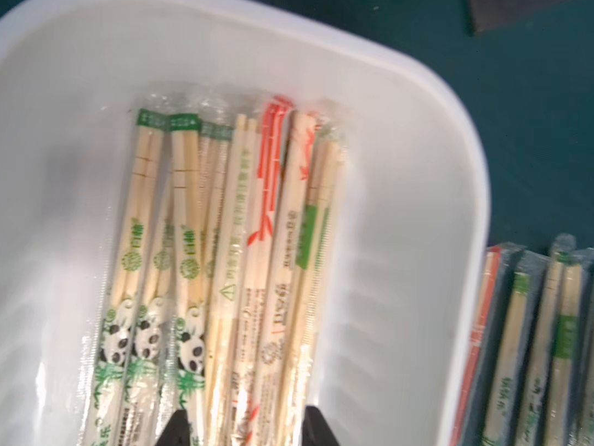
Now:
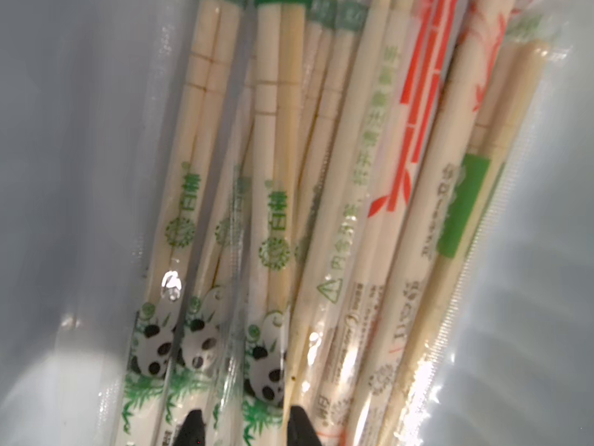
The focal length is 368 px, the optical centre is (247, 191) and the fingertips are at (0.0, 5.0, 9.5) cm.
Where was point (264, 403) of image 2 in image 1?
[191, 374]
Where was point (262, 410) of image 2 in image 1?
[190, 379]
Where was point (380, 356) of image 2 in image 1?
[267, 336]
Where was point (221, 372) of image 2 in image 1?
[163, 359]
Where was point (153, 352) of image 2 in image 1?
[115, 346]
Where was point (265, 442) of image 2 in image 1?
[193, 403]
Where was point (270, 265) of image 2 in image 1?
[187, 276]
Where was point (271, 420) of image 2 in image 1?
[196, 385]
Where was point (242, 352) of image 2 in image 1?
[174, 338]
